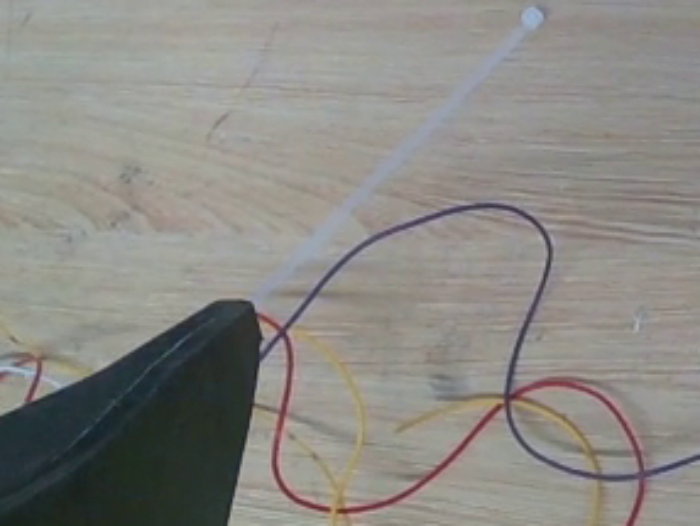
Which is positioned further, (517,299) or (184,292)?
(184,292)

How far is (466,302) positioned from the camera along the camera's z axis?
1.186ft

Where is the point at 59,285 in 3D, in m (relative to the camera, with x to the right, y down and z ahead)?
(-0.116, 0.008, 0.417)

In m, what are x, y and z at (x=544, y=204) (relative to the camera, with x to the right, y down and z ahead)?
(0.075, -0.023, 0.363)

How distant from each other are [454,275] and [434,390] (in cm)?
4.4

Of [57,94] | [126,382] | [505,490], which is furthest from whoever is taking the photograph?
[57,94]

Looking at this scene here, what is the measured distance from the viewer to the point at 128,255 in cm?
41.1

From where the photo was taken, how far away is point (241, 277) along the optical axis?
1.289ft

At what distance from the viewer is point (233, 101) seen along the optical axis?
418mm

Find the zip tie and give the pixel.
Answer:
(419, 138)

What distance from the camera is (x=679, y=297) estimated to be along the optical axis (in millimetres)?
337

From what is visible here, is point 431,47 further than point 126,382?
Yes

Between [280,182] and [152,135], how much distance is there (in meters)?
0.064

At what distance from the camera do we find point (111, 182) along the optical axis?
0.424 m

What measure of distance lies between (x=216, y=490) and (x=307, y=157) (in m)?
0.275

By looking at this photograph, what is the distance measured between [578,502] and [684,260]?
9.5 centimetres

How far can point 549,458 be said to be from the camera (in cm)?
33.6

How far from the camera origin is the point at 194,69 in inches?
16.86
